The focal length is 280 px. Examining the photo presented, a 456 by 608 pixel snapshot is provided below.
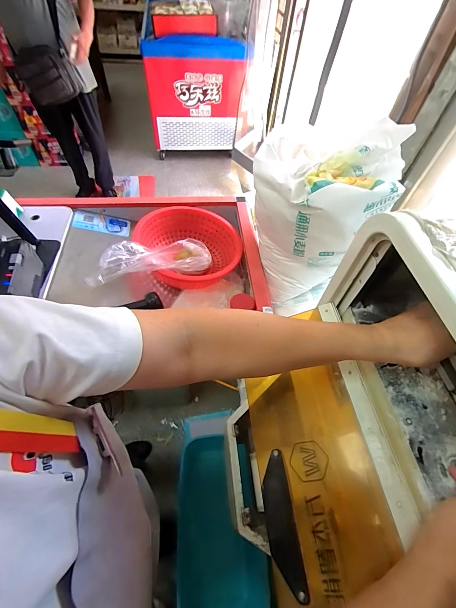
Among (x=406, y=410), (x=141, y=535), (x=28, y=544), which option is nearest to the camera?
(x=28, y=544)

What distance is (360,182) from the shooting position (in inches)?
22.66

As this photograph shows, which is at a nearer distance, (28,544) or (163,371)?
(28,544)

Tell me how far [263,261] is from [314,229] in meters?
0.233

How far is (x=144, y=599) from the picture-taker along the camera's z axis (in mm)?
240

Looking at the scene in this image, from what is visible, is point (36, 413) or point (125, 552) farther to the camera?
point (125, 552)

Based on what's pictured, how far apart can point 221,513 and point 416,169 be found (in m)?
1.332

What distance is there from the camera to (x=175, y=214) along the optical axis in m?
0.968

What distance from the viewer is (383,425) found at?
326mm

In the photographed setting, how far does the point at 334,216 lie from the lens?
1.832 feet

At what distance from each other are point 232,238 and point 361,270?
65.0cm

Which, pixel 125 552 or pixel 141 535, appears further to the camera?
pixel 141 535

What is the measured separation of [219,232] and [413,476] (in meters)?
0.853

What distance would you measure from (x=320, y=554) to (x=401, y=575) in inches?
3.75

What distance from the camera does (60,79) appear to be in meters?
1.600

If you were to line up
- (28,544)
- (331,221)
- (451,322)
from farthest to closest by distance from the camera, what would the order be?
(331,221), (451,322), (28,544)

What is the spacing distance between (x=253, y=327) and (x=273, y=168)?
49.1 cm

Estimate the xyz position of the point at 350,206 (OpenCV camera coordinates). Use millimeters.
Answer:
(234, -188, 536)

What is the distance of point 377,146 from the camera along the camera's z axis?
23.64 inches

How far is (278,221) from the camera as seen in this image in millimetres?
663

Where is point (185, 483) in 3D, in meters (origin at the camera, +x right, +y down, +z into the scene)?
(-0.168, 0.718, 1.117)

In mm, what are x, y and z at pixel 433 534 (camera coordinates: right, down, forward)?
(174, 194, 236)

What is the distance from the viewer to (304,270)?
2.540 feet
